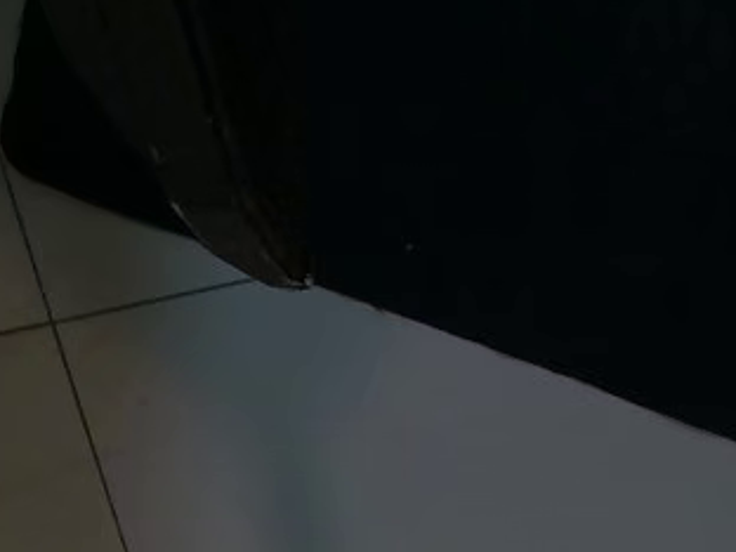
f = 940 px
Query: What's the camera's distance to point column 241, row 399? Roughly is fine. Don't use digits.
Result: eighty-four centimetres
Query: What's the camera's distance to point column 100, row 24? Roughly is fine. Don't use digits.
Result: eight centimetres
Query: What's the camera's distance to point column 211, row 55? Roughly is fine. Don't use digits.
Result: eight centimetres
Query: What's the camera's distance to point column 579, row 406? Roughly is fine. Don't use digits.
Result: seventy-three centimetres
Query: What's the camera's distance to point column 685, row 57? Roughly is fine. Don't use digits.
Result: sixty-seven centimetres
